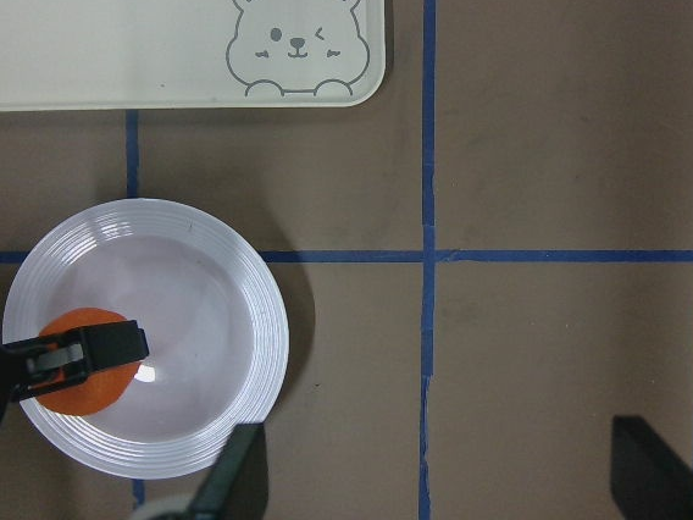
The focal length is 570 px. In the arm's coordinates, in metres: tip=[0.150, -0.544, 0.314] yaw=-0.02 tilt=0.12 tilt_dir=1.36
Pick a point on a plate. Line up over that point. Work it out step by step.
Plate: at (164, 264)
Going straight down, the gripper lands at: (401, 298)
Gap right in the image ≈ -0.191 m
Gap up in the image ≈ 0.036 m
Image right, in the arm's axes = (cos(yaw), sin(yaw)) = (cos(-0.02), sin(-0.02)) = (1.000, -0.020)
Image up, in the arm's axes = (-sin(yaw), cos(yaw)) = (0.020, 1.000)
Move = gap right × image right + gap up × image up = -0.191 × (1.000, -0.020) + 0.036 × (0.020, 1.000) = (-0.190, 0.040) m
New position = tip + move = (0.150, -0.544) + (-0.190, 0.040) = (-0.040, -0.504) m
Length of the move = √((-0.190)² + 0.040²) = 0.194 m
Lined up already (within 0.02 m)? 0.194 ≥ 0.02, so no
